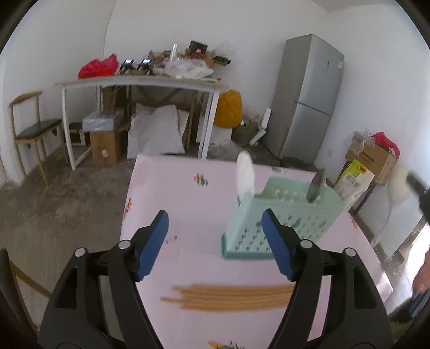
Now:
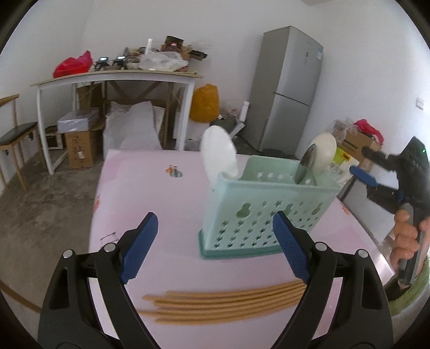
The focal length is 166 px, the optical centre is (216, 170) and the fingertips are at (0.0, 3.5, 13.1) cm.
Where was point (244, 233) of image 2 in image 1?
[260, 239]
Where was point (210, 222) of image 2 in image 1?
[233, 229]
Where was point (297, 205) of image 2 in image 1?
[305, 219]
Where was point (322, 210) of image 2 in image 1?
[328, 223]
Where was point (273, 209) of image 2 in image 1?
[286, 221]
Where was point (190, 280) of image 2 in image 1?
[213, 275]
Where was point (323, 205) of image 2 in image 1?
[329, 220]
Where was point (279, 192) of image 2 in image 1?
[291, 208]
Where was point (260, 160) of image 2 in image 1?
[278, 179]
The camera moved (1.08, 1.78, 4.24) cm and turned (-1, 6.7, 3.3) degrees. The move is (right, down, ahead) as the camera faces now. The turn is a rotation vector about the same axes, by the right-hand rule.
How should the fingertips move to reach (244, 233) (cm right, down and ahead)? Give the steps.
Match in image 1: (260, 239)
Lens distortion: small
Corrected for the turn = (260, 239) rotated by (1, -6.7, -3.3) degrees = (243, 232)
Shift in x = 243 − 244 = -1 px, too small to triangulate
Depth by eye ≈ 19.4 cm
Right of the camera ≈ 3.5 cm
Down from the camera ≈ 7.8 cm
From the fingertips = (right, down, depth) − fingertips = (3.5, 7.8, 19.4) − (0.0, 3.5, 13.1) = (3.5, 4.3, 6.3) cm
Between the fingers? no
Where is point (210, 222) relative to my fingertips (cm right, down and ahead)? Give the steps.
Match in image 1: (233, 229)
Lens distortion: small
Corrected for the turn = (233, 229) rotated by (1, -6.7, -3.3) degrees = (217, 225)
Shift in x = 217 − 210 = 7 px, too small to triangulate
Depth by eye ≈ 18.7 cm
Right of the camera ≈ -0.7 cm
Down from the camera ≈ 6.1 cm
From the fingertips = (right, down, depth) − fingertips = (-0.7, 6.1, 18.7) − (0.0, 3.5, 13.1) = (-0.7, 2.6, 5.6) cm
Between the fingers? no
